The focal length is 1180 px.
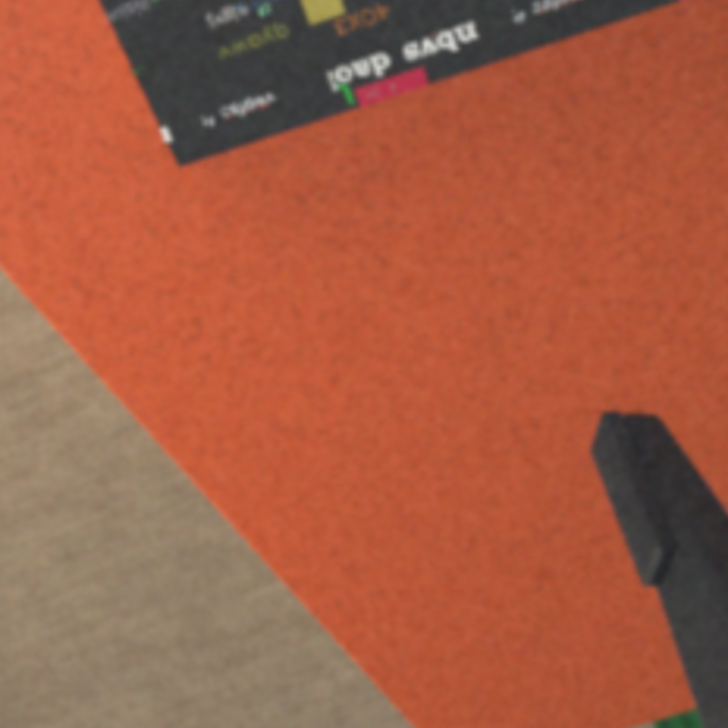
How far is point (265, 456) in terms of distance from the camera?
0.369 meters

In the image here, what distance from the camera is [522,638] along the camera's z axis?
0.450 m

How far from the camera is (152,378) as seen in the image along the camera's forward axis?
34.0cm

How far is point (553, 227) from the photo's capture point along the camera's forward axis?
32.1 centimetres

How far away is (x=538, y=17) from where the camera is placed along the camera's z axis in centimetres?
25.2

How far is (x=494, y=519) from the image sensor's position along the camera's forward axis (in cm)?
40.2

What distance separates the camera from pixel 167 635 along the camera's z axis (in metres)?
1.562

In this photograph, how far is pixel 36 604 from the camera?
1487 millimetres
